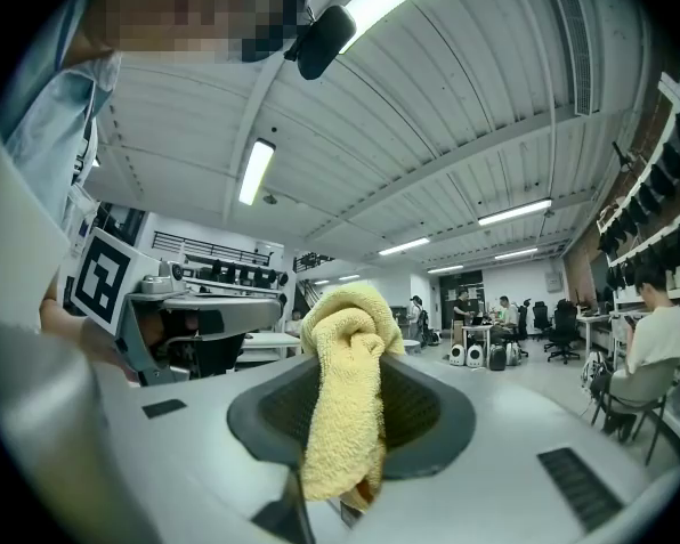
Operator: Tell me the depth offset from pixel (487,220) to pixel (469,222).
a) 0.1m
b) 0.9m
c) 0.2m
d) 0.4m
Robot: b)
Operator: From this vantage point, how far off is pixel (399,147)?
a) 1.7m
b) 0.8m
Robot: a)
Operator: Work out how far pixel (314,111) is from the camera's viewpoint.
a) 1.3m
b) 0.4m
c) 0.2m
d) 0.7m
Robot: a)
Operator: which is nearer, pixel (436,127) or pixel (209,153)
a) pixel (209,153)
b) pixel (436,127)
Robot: b)
